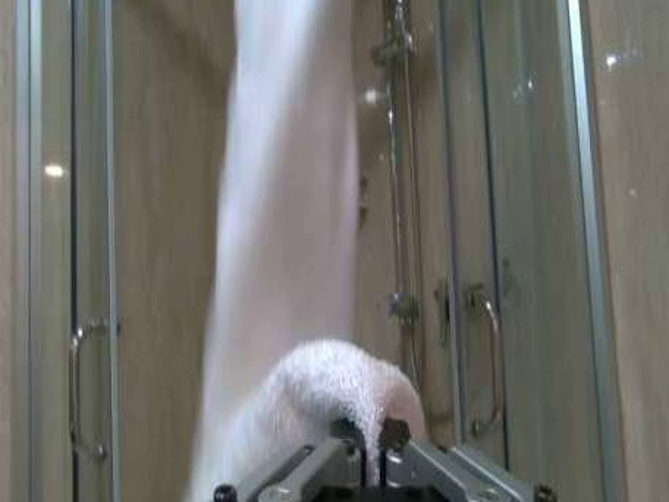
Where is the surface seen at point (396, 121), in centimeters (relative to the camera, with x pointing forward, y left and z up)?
(129.7, -16.8, 26.3)

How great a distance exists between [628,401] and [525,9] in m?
0.62

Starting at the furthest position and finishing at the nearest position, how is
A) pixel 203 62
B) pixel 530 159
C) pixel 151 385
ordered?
pixel 203 62, pixel 151 385, pixel 530 159

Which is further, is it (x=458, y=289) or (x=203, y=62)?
(x=203, y=62)

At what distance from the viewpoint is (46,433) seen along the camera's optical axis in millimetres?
955

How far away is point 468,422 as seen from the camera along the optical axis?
650 mm

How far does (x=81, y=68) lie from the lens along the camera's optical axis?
760 mm

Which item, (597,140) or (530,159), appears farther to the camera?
(530,159)

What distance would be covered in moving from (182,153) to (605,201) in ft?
3.31

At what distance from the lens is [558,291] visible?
37.62 inches

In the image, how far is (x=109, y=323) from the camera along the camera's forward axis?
682 millimetres

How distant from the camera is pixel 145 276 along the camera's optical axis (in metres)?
1.18

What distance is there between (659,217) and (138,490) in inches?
46.14

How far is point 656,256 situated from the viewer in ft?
2.75

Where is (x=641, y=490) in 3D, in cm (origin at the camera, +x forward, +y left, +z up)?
(83.6, -55.8, -32.7)

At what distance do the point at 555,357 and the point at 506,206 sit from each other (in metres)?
0.26

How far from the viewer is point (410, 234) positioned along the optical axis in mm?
1268
